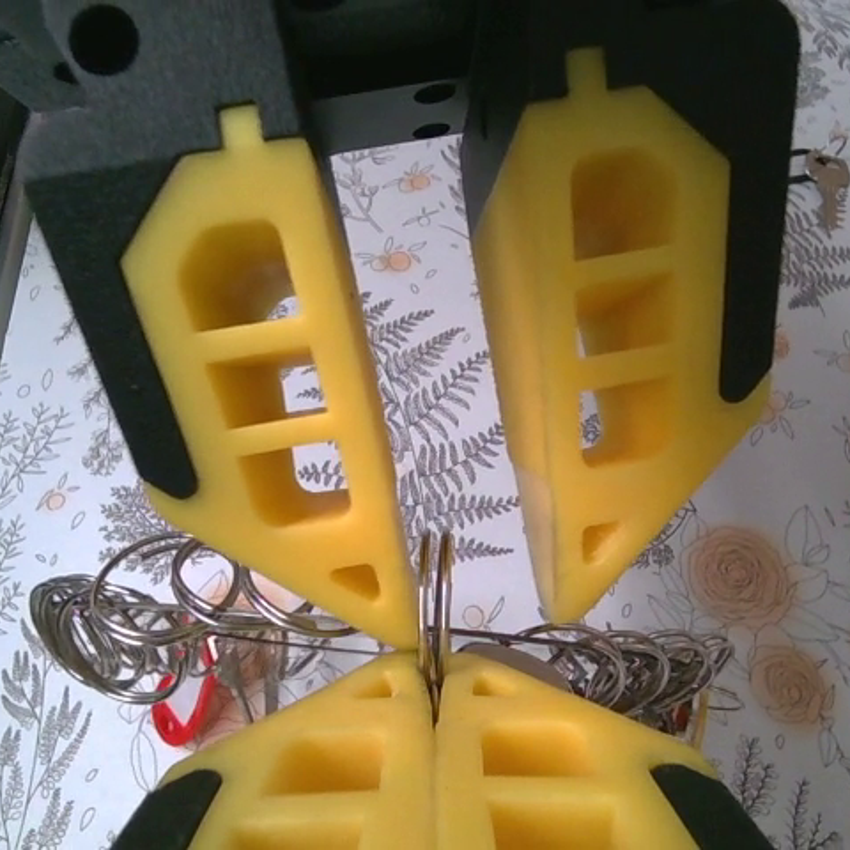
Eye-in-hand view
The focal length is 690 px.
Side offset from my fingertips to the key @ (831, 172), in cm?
22.3 centimeters to the right

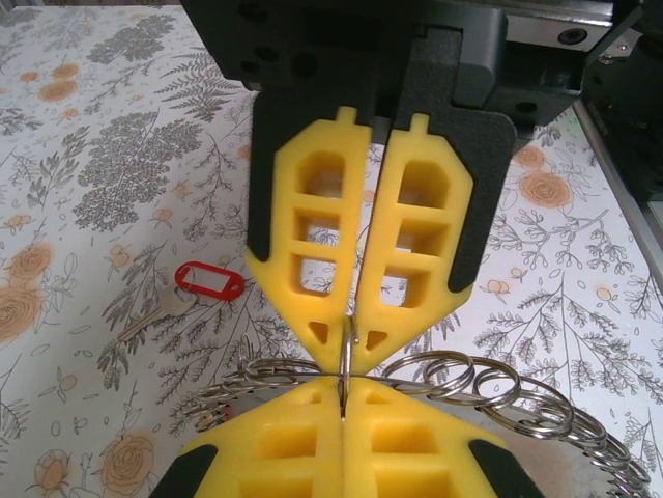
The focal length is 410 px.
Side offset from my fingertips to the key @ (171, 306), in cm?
11.1 centimeters to the left

